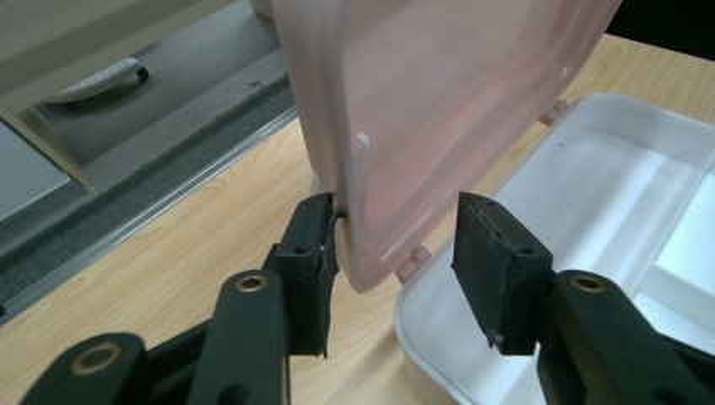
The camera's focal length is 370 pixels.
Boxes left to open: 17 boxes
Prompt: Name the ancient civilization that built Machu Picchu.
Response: The Inca

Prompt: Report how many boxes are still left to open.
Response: There are 17 boxes left to open.

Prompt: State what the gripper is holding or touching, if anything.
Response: One of the gripper's fingers appears to be touching the edge of a pink plastic lid.

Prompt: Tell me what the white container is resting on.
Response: A light wooden tabletop

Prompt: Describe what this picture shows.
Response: A black two-fingered gripper is at the raised pink lid of a white plastic container on a light wooden table, with a grey floor visible beyond.

Prompt: how far past the point at (412, 132) is the point at (152, 194), depth-wise
Response: 103.2 cm

